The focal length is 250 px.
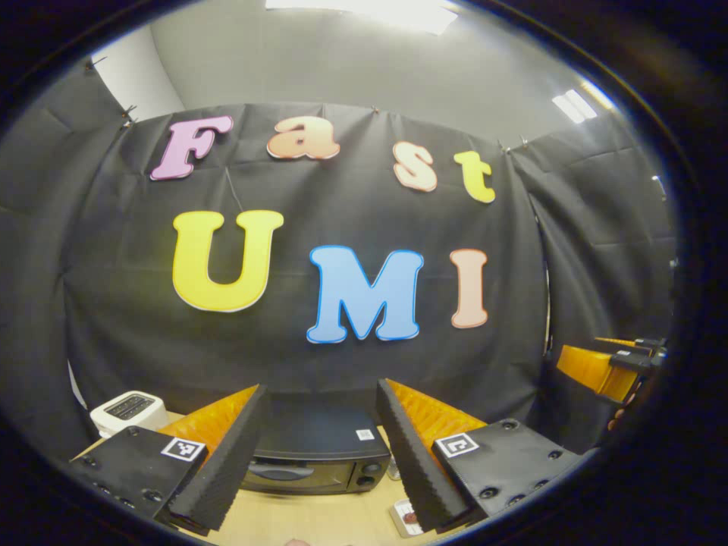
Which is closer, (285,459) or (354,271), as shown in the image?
(285,459)

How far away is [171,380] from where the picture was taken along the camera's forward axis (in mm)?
518

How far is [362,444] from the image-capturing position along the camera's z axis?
0.363 meters

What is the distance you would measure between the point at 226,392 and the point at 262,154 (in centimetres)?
89.0

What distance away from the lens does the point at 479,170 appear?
0.887 metres

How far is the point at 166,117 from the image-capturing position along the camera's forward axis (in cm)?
56.4

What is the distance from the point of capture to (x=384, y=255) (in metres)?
0.748

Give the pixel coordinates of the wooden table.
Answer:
(316, 519)

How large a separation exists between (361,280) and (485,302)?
0.508 meters

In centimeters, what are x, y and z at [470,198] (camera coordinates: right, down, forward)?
(43.4, -33.0, 85.9)

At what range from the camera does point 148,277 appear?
1.721 feet

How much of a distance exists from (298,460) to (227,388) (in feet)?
1.359

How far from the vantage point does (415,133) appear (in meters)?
0.832

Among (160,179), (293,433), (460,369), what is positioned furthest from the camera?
(460,369)

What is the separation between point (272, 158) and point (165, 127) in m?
0.567

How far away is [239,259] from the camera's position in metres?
0.627

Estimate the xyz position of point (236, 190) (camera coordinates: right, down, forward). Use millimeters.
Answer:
(-385, -299, 640)

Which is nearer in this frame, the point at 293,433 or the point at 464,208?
the point at 293,433
